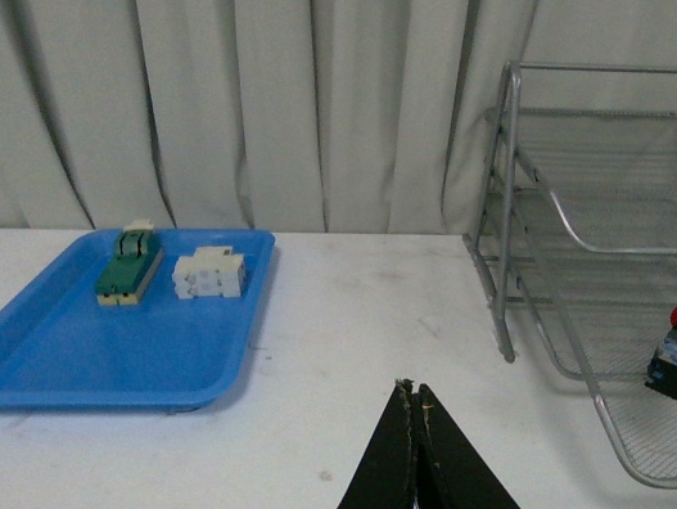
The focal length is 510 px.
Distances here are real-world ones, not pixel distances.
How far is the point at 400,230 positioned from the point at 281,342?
0.932ft

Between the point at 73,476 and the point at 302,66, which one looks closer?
the point at 73,476

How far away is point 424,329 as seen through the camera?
55.8 cm

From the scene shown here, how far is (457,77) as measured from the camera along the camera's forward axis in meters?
0.64

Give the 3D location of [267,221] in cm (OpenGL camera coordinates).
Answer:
(-10.1, 4.7, -74.3)

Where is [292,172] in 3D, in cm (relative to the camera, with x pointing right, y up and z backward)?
(-6.2, 11.0, -70.1)

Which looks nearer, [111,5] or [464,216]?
[111,5]

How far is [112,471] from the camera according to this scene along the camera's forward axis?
15.57 inches

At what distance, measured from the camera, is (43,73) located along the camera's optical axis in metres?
0.66

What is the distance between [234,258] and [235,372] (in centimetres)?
19.8

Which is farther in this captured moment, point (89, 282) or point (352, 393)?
point (89, 282)

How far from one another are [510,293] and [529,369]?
0.13 m

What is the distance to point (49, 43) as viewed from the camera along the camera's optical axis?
24.84 inches

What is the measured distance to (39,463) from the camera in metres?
0.40

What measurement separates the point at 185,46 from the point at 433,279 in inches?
16.27

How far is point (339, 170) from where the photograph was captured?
69.7 centimetres

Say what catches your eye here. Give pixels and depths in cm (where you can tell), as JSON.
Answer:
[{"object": "rack", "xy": [630, 237]}, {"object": "white block", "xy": [210, 274], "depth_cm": 60.2}, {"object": "green block", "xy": [126, 269], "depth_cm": 61.9}]

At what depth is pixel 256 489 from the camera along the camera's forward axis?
0.38 metres
